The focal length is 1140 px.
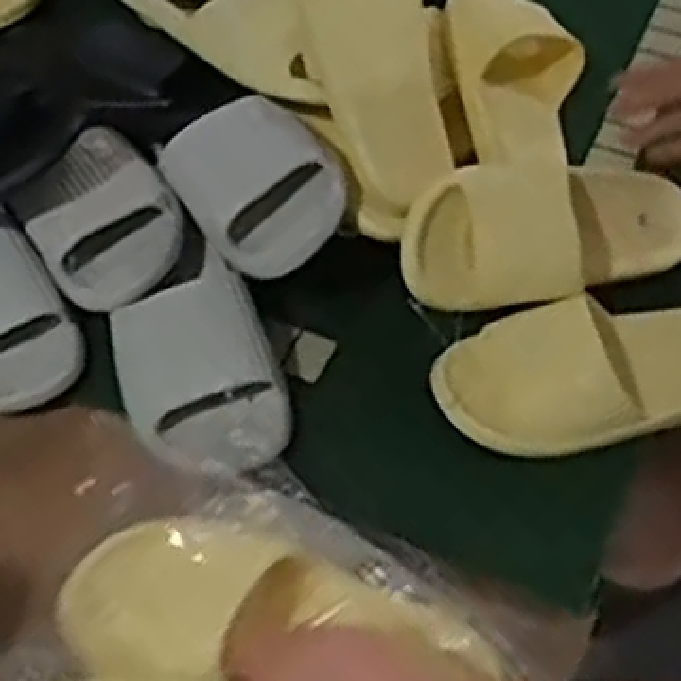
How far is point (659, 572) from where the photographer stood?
779 millimetres

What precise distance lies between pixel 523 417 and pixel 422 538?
11.3 centimetres

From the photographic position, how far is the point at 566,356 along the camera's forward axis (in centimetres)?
82.6

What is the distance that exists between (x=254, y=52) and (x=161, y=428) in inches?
12.33

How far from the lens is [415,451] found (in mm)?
842

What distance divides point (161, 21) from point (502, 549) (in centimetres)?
52.2

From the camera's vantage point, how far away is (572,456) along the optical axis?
82.0 cm

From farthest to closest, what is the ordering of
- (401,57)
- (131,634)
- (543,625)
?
(401,57) → (543,625) → (131,634)

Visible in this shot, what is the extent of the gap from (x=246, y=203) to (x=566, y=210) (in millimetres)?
241

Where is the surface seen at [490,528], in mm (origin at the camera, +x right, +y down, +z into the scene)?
(108, 134, 824)

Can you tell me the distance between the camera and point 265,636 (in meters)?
0.639

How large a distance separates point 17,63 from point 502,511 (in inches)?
21.24

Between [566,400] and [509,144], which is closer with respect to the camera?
[566,400]

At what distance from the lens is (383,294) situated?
0.897m

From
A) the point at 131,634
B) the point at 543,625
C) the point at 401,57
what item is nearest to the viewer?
the point at 131,634

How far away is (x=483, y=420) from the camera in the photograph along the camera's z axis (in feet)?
2.750

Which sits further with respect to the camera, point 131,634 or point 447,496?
point 447,496

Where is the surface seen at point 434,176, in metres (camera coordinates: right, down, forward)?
(0.070, -0.123, 0.852)

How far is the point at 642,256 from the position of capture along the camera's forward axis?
0.884 meters

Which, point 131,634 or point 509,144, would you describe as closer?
point 131,634

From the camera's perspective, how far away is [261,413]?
829 millimetres

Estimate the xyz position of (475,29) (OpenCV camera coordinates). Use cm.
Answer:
(12.0, -27.5, 99.3)

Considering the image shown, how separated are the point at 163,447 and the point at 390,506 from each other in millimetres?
169
